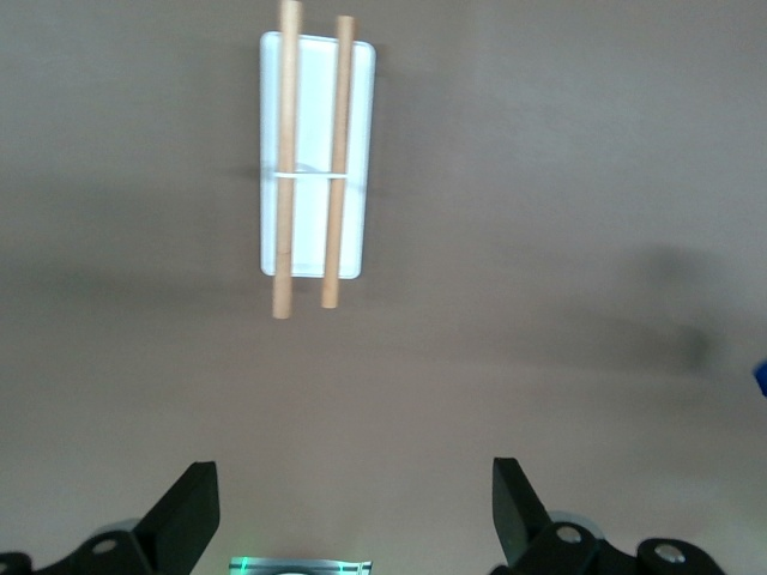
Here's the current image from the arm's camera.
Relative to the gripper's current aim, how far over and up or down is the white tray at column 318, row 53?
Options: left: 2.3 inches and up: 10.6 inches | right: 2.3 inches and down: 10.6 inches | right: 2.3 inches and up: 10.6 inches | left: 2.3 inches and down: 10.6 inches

left: 2.3 inches and up: 10.6 inches

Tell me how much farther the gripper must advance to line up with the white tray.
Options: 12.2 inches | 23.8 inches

12.2 inches

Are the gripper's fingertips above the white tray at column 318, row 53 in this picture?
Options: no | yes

no

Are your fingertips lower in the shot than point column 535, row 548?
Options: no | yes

no

